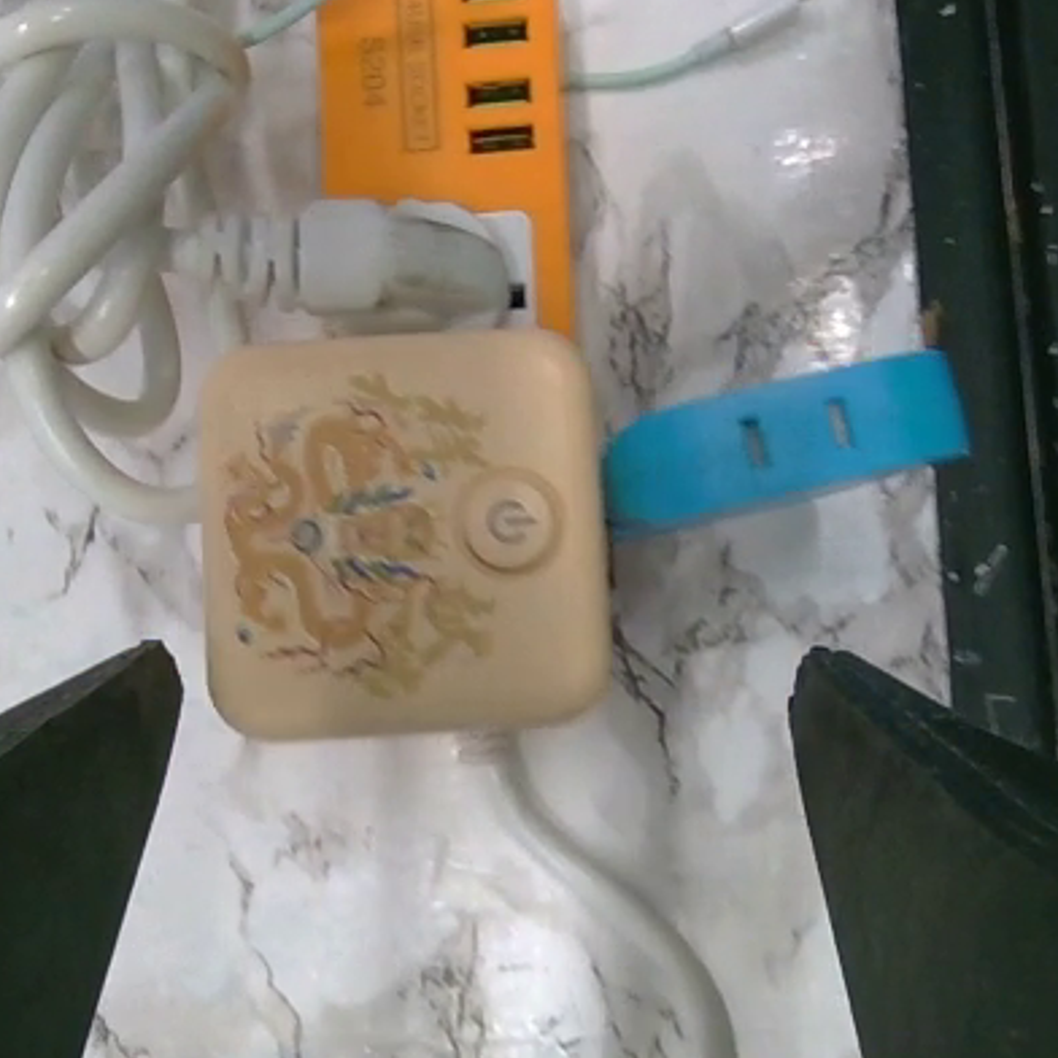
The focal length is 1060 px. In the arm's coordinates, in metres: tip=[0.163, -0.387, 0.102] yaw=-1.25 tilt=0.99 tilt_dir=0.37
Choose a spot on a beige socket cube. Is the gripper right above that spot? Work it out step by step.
Beige socket cube: pixel (403, 508)
Spot straight below the gripper: (488, 680)
Offset right in the image ≈ -0.011 m
Offset up in the image ≈ 0.024 m
Image right, in the arm's axes = (cos(yaw), sin(yaw)) = (cos(-1.25), sin(-1.25)) = (0.315, -0.949)
Image up, in the arm's axes = (-sin(yaw), cos(yaw)) = (0.949, 0.315)
Move = offset right × image right + offset up × image up = -0.011 × (0.315, -0.949) + 0.024 × (0.949, 0.315) = (0.019, 0.018) m
Goal = tip + move = (0.163, -0.387) + (0.019, 0.018) = (0.182, -0.369) m
Length of the move = √(0.019² + 0.018²) = 0.026 m
Lined up (within 0.02 m)? 0.026 ≥ 0.02, so no
